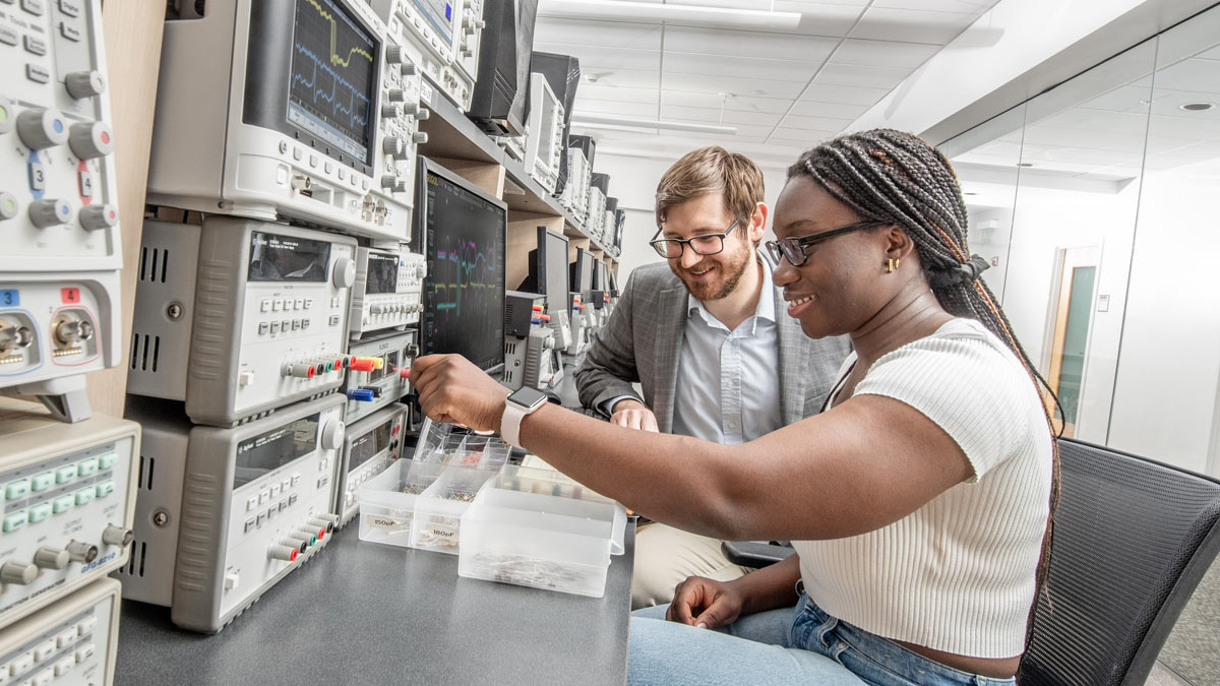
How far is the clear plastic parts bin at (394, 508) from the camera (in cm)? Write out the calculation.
Opposite edges: (401, 458), (400, 546)
True size: about 12.9 cm
Apparent size = sqrt((401 - 400)^2 + (546 - 458)^2) = 88 px
Focal length: about 670 px
Distance from the camera = focal length * true size / apparent size = 670 * 12.9 / 88 = 98.2 cm
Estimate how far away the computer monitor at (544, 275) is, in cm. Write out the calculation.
Opposite edges: (548, 228), (548, 312)
True size: about 33.5 cm
Apparent size = 312 - 228 = 84 px
Distance from the camera = focal length * true size / apparent size = 670 * 33.5 / 84 = 267.2 cm
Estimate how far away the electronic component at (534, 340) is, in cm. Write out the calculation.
Opposite edges: (536, 293), (533, 387)
True size: about 31.1 cm
Apparent size = sqrt((536 - 533)^2 + (387 - 293)^2) = 94 px
Distance from the camera = focal length * true size / apparent size = 670 * 31.1 / 94 = 221.7 cm
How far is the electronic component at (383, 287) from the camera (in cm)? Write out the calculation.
Opposite edges: (359, 247), (359, 338)
True size: about 14.1 cm
Apparent size = 338 - 247 = 91 px
Distance from the camera = focal length * true size / apparent size = 670 * 14.1 / 91 = 103.8 cm
